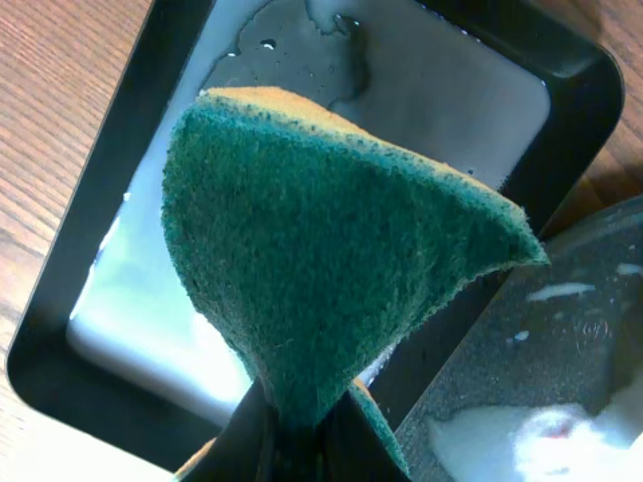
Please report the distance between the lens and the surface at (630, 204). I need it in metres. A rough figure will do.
The range from the camera to the surface at (630, 204) is 0.23 metres.
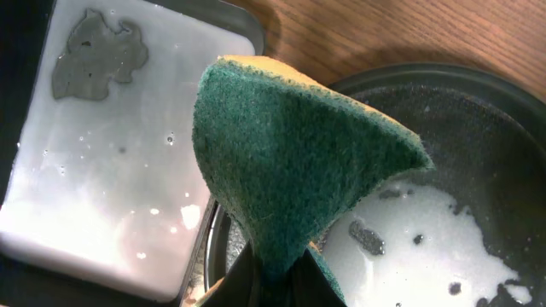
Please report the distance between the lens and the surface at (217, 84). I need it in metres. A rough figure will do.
The range from the camera to the surface at (217, 84) is 0.08 metres.
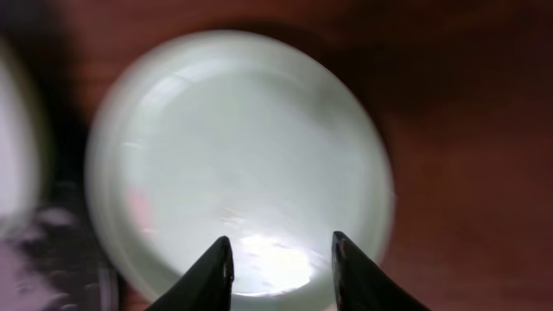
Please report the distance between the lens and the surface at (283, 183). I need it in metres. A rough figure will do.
The range from the camera to the surface at (283, 183) is 0.18 metres.
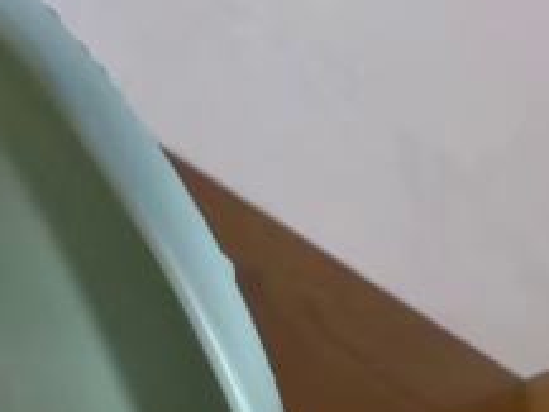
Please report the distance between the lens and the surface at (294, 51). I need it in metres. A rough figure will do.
The range from the camera to the surface at (294, 51) is 0.60 metres.
